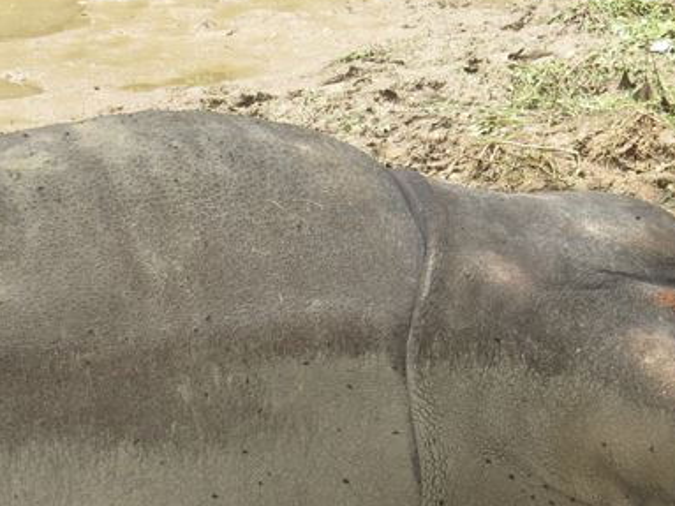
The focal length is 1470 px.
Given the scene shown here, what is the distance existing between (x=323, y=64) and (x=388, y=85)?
2.16 ft

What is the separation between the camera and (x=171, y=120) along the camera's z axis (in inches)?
135

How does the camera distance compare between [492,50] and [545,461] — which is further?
[492,50]

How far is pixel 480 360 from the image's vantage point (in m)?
3.18

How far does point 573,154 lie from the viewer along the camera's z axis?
18.2 feet

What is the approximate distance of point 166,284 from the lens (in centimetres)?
306

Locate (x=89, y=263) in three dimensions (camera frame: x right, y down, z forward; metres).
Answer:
(-0.52, 0.02, 3.06)

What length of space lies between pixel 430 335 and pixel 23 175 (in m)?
0.95

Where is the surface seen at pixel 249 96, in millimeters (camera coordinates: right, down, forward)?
(-386, -686, 6440)

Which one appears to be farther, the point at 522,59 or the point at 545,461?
the point at 522,59

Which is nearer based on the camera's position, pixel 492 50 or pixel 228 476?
pixel 228 476

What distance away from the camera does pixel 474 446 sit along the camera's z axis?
321cm

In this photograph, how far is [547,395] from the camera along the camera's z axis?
3.20 m

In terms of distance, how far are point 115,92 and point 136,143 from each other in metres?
3.42

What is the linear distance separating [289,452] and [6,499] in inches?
23.4

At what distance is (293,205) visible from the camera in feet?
10.6

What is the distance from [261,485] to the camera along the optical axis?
3.09 metres

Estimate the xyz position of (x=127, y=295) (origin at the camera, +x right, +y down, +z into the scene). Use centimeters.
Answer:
(-44, 9, 304)

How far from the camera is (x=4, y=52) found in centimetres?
725

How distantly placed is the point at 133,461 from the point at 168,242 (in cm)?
46

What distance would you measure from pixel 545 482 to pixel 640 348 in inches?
14.4
